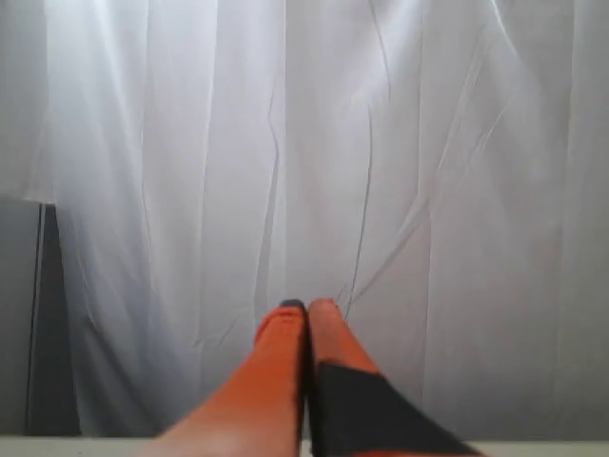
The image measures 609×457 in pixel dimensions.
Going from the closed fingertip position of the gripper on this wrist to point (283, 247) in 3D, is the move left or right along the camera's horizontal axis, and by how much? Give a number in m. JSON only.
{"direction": "left", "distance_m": 0.037}

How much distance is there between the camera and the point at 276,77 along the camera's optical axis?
787 millimetres

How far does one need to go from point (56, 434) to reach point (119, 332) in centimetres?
31.1

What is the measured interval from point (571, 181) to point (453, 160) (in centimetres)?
21.3

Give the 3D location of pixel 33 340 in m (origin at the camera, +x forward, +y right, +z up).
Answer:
(0.951, -0.541, -0.267)

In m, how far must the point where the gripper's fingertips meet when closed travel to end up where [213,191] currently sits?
0.701

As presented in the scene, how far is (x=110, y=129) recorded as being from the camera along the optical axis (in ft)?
2.559

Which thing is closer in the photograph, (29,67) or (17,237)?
(29,67)

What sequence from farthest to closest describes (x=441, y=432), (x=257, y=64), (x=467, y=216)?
(x=467, y=216) > (x=257, y=64) > (x=441, y=432)

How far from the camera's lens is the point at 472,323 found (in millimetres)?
858

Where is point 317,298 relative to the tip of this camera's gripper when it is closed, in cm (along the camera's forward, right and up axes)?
(71.4, 2.4, -13.1)

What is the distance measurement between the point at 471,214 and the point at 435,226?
0.220 ft

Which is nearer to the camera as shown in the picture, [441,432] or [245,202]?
[441,432]

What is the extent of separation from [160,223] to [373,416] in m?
0.775

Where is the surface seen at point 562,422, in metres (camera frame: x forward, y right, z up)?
(0.891, 0.489, -0.405)

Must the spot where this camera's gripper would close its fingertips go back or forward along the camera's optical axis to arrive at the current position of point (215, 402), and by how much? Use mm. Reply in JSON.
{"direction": "back", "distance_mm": 48}

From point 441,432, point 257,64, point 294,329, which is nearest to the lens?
point 441,432

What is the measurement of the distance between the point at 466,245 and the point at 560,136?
0.245 metres

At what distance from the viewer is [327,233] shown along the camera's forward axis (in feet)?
2.698

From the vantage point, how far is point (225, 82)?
0.784m

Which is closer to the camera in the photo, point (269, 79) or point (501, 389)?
point (269, 79)

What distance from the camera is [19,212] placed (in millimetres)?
848

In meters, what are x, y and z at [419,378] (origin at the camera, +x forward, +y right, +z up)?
(0.861, 0.212, -0.312)

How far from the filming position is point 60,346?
0.924m

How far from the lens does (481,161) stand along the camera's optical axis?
82.3 cm

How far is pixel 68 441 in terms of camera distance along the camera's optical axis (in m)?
0.648

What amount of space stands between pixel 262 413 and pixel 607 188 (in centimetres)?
94.0
